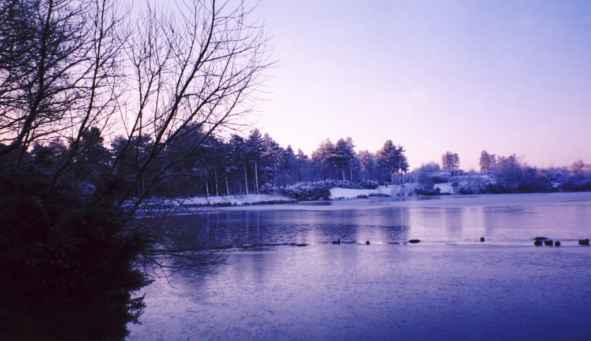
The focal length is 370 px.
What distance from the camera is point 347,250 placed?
46.4ft

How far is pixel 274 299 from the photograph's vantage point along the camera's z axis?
8.38 m

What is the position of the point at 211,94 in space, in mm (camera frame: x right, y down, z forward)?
(-1064, -958, 4648)

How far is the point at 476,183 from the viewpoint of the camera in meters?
72.6

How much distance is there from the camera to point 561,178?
78.1m

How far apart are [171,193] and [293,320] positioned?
11.7 feet

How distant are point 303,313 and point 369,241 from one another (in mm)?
9046

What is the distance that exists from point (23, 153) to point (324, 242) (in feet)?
44.7

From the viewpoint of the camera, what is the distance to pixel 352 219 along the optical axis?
26.0 m

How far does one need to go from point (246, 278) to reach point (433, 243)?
28.8 ft

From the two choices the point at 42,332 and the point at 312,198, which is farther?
the point at 312,198

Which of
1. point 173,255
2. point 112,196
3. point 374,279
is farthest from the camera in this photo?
point 374,279

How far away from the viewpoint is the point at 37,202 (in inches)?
131

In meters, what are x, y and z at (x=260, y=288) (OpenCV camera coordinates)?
(-0.89, 2.97, 9.22)

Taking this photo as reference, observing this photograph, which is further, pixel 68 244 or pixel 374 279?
pixel 374 279

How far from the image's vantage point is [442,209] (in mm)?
32812

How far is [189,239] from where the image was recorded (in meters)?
5.27

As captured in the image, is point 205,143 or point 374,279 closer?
point 205,143

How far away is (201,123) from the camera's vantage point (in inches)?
188

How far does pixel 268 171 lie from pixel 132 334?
59.6 metres

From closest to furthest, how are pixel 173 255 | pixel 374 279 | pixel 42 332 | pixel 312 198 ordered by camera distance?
pixel 42 332, pixel 173 255, pixel 374 279, pixel 312 198

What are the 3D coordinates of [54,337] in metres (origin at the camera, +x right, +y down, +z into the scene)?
(-2.22, 1.54, 3.39)

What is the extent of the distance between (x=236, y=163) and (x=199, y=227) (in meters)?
2.00
